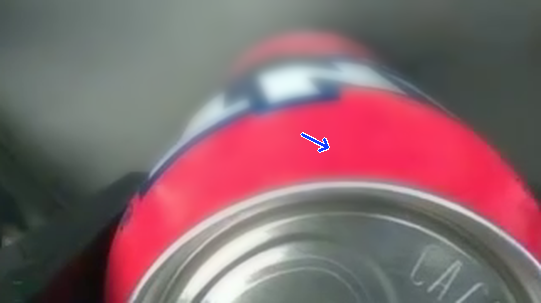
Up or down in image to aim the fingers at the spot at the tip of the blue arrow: up
